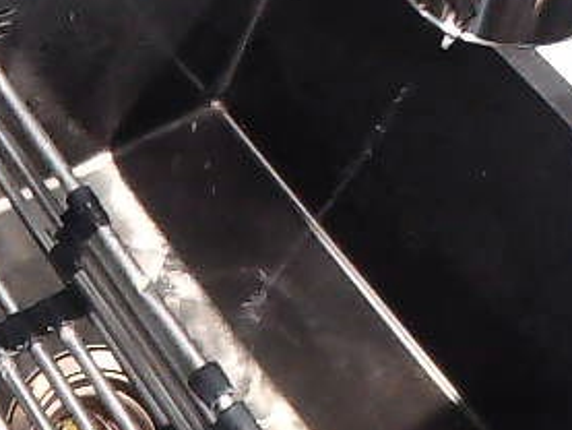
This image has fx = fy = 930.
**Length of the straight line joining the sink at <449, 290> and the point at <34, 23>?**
That's roughly 30.4 centimetres.

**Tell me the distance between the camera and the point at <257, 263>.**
Maybe 63.6 centimetres.

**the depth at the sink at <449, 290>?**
Around 60.6 centimetres.

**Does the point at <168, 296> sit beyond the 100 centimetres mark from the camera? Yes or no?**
No.

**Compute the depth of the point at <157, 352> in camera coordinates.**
39.0 centimetres, roughly.

